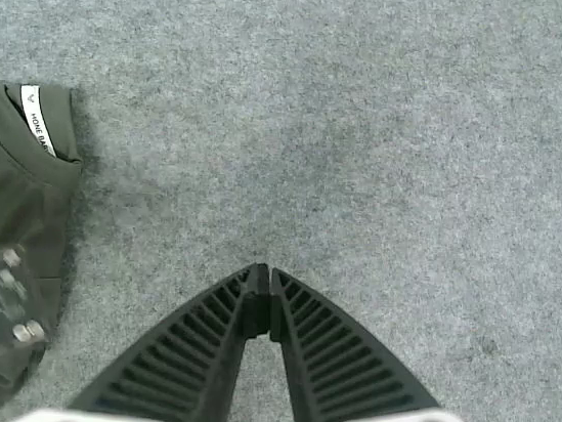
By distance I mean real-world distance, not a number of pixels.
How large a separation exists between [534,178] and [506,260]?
8.1cm

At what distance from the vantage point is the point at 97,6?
0.336 m

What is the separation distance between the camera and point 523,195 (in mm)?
390

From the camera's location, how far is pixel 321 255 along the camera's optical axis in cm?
34.0

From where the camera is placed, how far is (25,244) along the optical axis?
0.296m

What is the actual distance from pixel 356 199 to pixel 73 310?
0.689 ft

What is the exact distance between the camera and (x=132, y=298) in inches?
12.07

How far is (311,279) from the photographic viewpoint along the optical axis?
336 mm

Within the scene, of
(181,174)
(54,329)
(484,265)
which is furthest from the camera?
(484,265)

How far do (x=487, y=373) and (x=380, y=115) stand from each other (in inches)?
8.61

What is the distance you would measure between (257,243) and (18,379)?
0.545ft

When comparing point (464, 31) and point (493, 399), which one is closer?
point (493, 399)

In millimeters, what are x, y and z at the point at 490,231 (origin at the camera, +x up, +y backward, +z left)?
(-17, -376, -173)

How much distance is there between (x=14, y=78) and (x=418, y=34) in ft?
1.032

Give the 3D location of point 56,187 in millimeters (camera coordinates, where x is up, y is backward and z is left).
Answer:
(15, -307, 145)

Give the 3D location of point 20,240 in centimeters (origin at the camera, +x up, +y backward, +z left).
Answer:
(-1.8, -29.6, 16.2)

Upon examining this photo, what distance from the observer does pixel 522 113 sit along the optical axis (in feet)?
1.333

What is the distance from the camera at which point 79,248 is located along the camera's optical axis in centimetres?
30.5

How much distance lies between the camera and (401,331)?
34.4cm

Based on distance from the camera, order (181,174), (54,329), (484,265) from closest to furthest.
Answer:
(54,329), (181,174), (484,265)

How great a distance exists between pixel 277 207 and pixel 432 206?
5.05 inches

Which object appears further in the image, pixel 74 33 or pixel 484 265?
pixel 484 265

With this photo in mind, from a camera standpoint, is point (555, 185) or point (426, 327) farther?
point (555, 185)
